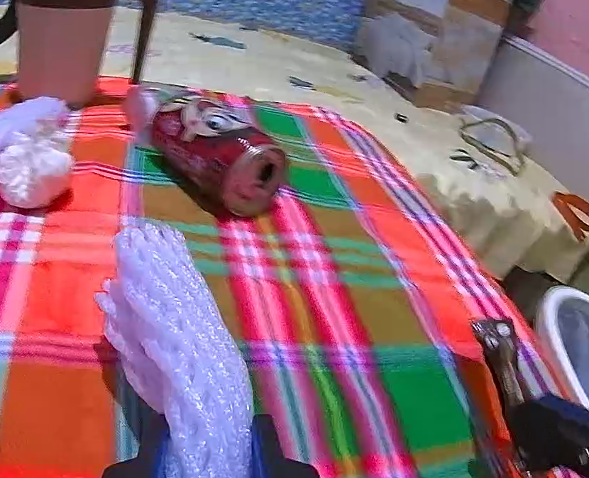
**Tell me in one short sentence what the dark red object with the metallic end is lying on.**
It is lying on a brightly coloured plaid cloth.

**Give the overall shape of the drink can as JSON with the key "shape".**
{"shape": "cylinder"}

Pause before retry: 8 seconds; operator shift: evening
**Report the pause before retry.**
8 seconds

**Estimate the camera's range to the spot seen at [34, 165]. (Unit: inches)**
7.4

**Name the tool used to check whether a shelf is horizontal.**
A spirit level

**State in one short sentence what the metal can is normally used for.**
It is normally used to hold a drink.

